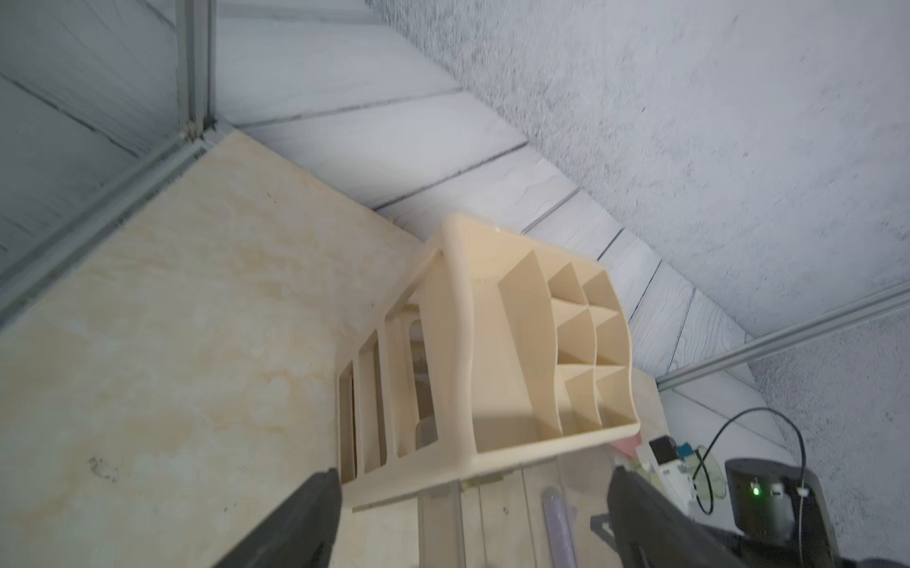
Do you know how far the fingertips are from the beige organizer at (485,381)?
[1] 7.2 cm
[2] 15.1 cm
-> 2
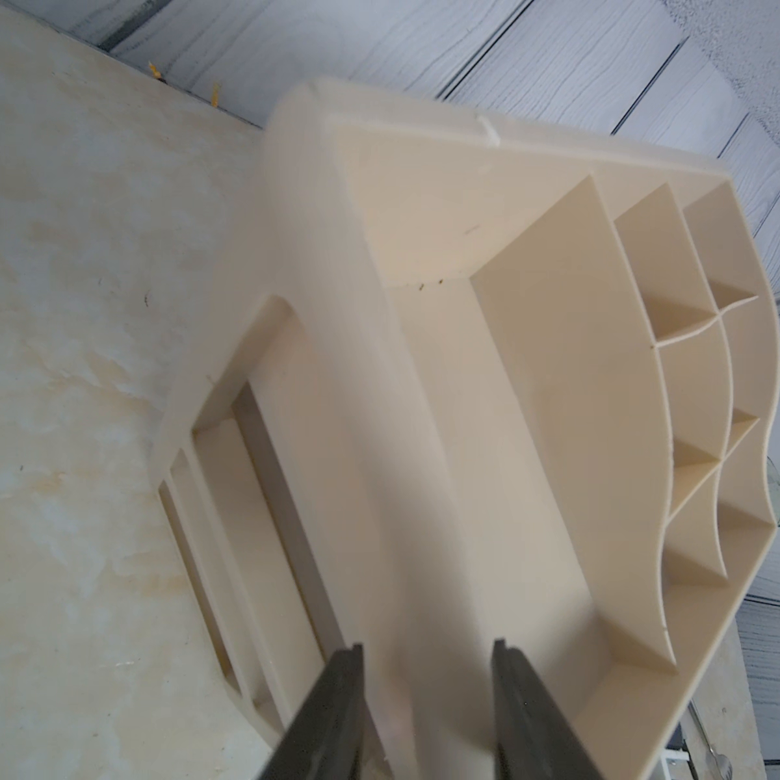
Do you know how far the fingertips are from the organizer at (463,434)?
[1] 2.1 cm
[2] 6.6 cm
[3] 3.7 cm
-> 2
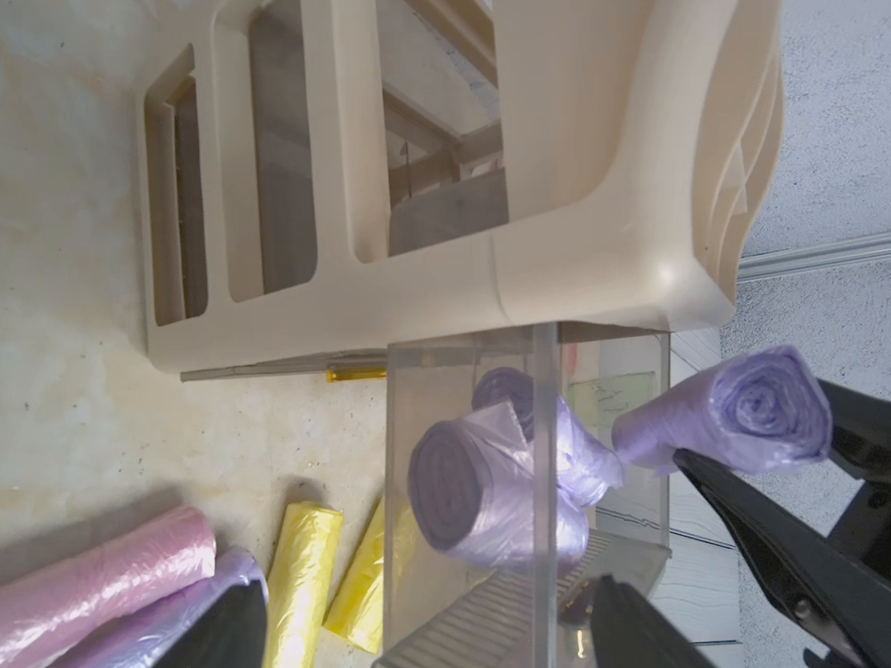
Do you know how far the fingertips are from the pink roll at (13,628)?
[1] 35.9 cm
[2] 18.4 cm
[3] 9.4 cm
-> 2
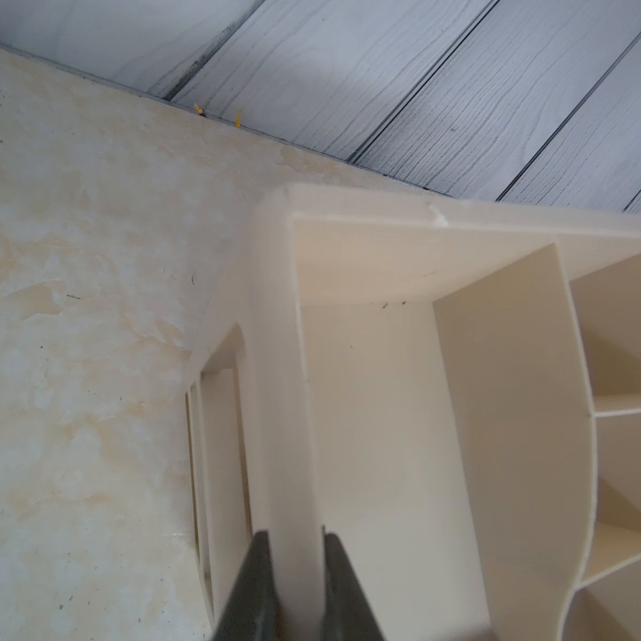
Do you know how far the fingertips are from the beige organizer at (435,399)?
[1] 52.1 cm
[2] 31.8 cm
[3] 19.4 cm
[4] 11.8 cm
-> 4
